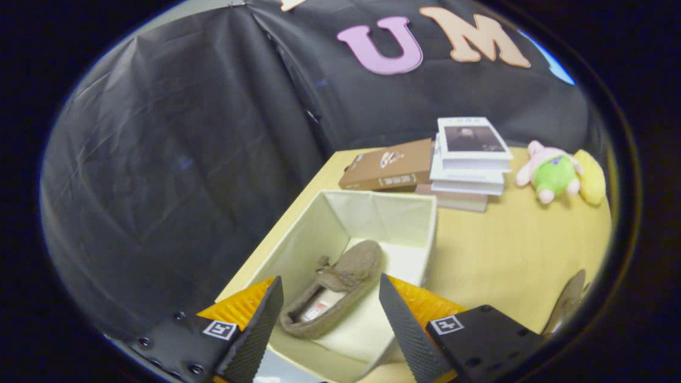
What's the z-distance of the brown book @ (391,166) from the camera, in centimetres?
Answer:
approx. 51.4 cm
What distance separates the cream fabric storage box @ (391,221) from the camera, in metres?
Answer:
approx. 0.312 m
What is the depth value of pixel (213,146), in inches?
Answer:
approx. 23.0 in
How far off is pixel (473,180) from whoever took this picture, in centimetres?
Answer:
approx. 34.3 cm
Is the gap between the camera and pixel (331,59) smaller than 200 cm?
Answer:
yep
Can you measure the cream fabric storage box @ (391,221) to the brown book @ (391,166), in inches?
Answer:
approx. 9.8 in
